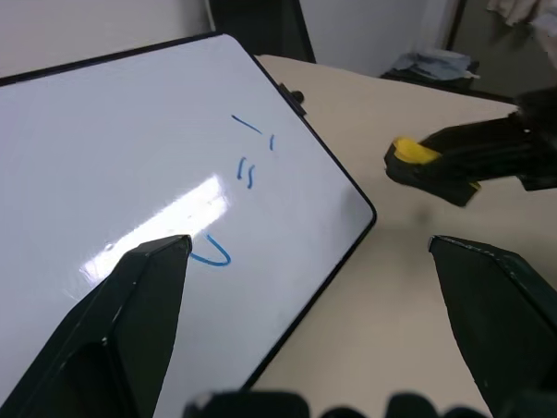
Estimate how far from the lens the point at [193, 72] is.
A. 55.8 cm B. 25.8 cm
B
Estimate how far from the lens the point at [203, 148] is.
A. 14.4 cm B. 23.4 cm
B
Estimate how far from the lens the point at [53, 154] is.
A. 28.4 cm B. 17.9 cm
B
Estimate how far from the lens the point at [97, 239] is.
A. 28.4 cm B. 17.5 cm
B
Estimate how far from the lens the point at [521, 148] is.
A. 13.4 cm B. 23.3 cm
B
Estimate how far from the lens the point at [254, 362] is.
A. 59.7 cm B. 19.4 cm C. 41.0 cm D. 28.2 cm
B
